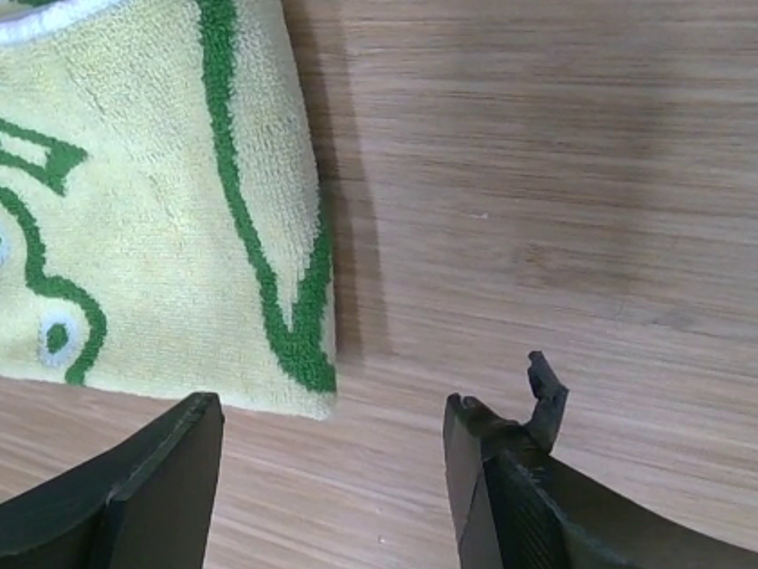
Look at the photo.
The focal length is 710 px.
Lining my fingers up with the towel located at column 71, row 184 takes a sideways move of 8 centimeters left.
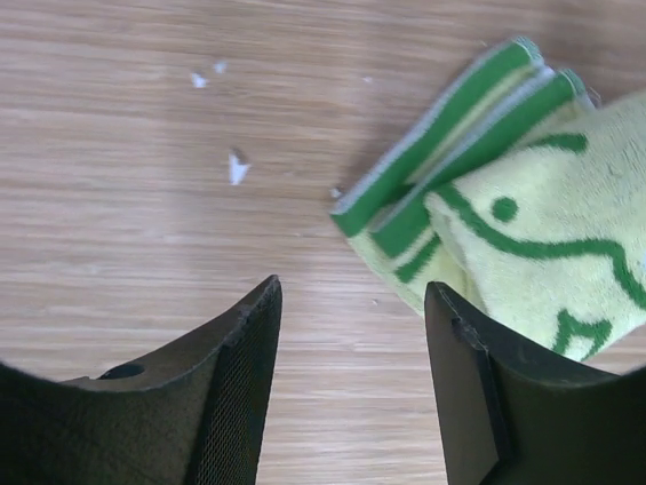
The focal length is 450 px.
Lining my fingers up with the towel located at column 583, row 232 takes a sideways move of 10 centimeters right.
